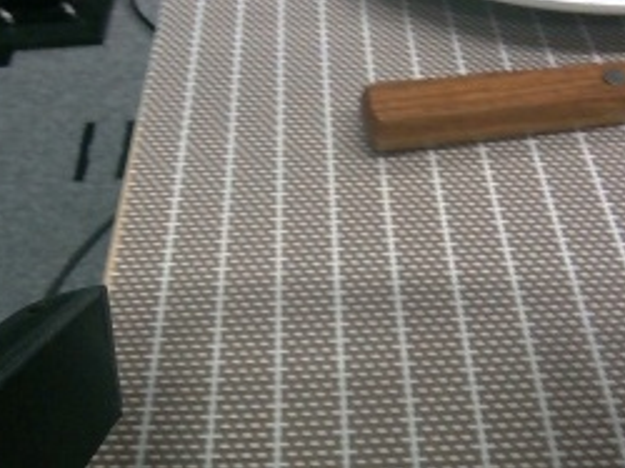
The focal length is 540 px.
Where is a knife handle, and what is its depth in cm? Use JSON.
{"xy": [553, 96], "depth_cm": 12.7}
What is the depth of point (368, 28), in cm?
16.1
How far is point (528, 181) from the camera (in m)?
0.130
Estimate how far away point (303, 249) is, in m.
0.123
